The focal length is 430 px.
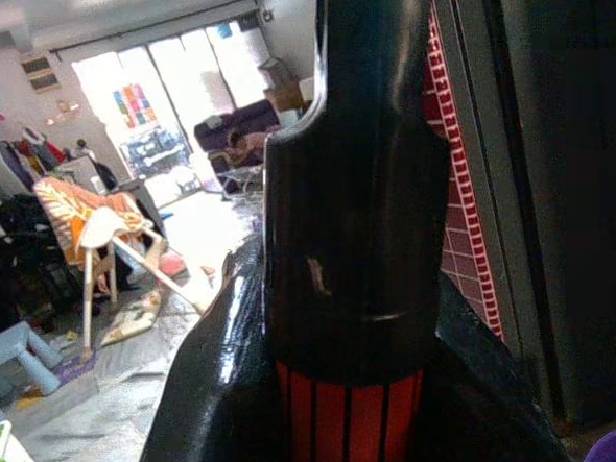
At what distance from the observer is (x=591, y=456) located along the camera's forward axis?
0.61m

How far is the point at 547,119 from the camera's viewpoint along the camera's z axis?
2.374 feet

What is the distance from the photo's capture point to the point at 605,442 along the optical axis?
0.62 meters

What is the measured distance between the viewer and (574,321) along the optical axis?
0.85 meters

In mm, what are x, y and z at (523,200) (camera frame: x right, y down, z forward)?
(394, -55, 776)

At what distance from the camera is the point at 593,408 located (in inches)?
36.21

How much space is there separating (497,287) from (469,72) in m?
0.39

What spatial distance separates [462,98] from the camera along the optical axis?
0.69 meters

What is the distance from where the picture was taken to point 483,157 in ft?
2.40

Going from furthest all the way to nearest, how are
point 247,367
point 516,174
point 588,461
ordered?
point 516,174, point 588,461, point 247,367

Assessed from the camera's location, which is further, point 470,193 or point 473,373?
point 470,193

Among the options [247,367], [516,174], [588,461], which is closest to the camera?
[247,367]

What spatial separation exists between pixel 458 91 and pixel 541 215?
28.4 cm

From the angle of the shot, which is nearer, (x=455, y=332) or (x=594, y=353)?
(x=455, y=332)

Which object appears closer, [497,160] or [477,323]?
[477,323]

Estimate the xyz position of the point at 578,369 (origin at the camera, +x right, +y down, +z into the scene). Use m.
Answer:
(0.565, 0.290, 0.882)

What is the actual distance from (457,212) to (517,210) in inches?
4.81

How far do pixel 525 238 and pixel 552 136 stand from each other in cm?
19.2

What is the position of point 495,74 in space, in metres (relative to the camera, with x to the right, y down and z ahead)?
(0.314, -0.263, 0.710)

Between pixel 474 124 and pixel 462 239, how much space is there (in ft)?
0.67

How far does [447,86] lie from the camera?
0.68m

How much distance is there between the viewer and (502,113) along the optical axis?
2.394ft
